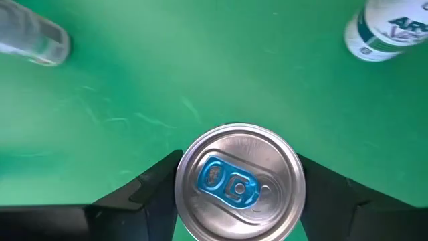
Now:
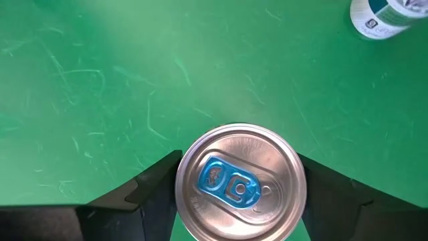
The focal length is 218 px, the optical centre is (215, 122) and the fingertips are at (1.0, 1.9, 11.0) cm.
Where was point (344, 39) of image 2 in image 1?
[343, 62]
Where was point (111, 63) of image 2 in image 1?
[134, 111]
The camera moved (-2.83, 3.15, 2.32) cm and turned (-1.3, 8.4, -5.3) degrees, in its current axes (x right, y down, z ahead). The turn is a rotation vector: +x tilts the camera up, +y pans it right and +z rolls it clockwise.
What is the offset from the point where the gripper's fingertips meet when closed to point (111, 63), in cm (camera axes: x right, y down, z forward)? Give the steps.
Match in image 1: (134, 111)
Lens distortion: small
Without the rotation = (134, 111) rotated by (1.3, -8.4, 5.3) degrees = (97, 96)
Shift in y = 96 − 63 = 33 px
Pixels from centre = 96 − 122 = -26 px
Depth = (focal length × move down − pixels from centre × move ahead) / shift = (218 × 3.15 − (-26) × 2.32) / 33 = (686.7 − (-60.32)) / 33 = 747.02 / 33 = 22.6 cm
Right of the camera ≈ -11.0 cm
Down from the camera ≈ -6.2 cm
From the fingertips = (right, down, depth) − fingertips = (-11.0, -6.2, 22.6) − (1.0, 1.9, 11.0) = (-12.0, -8.1, 11.6) cm
Between the fingers? no
